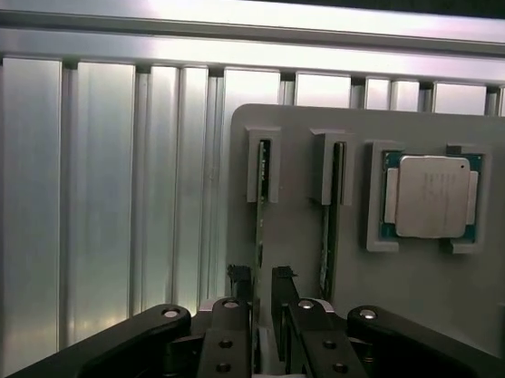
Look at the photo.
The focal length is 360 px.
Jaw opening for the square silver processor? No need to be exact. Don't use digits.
forty-four millimetres

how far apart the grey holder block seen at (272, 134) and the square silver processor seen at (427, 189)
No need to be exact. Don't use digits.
eighty-six millimetres

